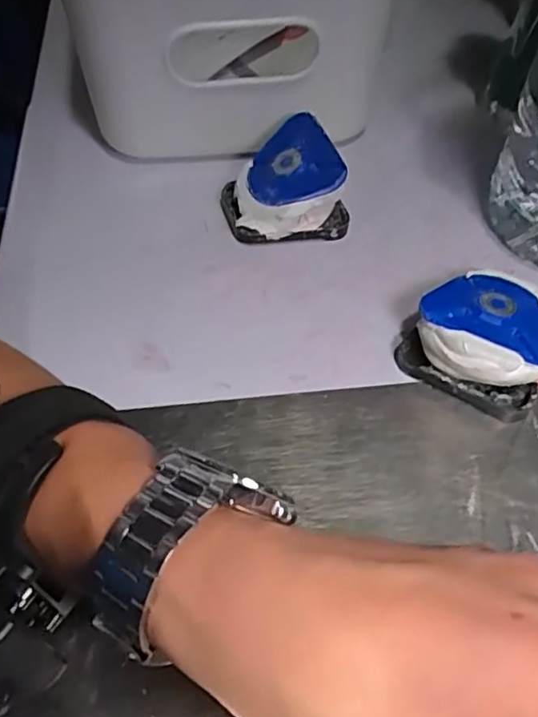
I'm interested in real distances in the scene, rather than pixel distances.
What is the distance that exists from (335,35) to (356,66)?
0.107 feet

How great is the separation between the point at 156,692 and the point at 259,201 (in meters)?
0.249

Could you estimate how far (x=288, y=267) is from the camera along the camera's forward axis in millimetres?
352

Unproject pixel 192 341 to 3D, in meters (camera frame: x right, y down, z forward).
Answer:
(-0.040, -0.009, 0.318)

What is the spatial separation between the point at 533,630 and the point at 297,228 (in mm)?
252

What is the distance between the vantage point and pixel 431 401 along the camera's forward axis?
294mm

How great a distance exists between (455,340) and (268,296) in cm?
10.9

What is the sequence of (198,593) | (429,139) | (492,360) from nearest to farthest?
(198,593), (492,360), (429,139)

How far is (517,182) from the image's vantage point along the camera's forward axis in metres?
0.362

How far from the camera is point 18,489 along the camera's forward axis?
18.4cm

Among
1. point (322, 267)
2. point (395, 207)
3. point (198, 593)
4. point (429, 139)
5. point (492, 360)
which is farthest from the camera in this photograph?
point (429, 139)

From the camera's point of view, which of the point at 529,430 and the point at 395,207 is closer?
the point at 529,430

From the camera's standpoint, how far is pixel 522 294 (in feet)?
1.006

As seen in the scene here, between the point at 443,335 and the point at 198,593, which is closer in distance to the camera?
the point at 198,593

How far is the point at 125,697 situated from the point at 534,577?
149 mm

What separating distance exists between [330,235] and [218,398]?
0.128 metres

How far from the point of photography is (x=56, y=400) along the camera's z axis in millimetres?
210

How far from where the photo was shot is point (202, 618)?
0.501ft

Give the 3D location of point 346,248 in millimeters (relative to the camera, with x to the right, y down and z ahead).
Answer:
(45, -64, 357)

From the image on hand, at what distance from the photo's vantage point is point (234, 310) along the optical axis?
1.083 feet

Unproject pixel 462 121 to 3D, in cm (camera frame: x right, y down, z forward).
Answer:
(13.9, -17.0, 43.9)

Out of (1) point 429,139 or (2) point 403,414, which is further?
(1) point 429,139

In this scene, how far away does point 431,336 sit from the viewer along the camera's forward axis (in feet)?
0.950
